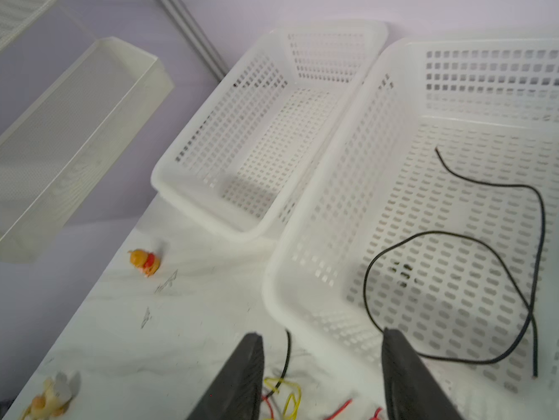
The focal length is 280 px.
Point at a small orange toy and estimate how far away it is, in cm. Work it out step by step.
Location: (144, 258)
Edge pixels: (134, 250), (156, 270)
Span in the image = sqrt((156 - 134)^2 + (270 - 250)^2) = 30 px
Real span: about 4.7 cm
Distance = focal length * real span / span in the image = 280 * 4.7 / 30 = 43.9 cm
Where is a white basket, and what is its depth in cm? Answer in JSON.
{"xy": [233, 169], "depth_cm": 51.5}
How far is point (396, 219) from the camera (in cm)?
35.1
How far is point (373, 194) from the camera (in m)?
0.365
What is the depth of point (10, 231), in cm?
33.9
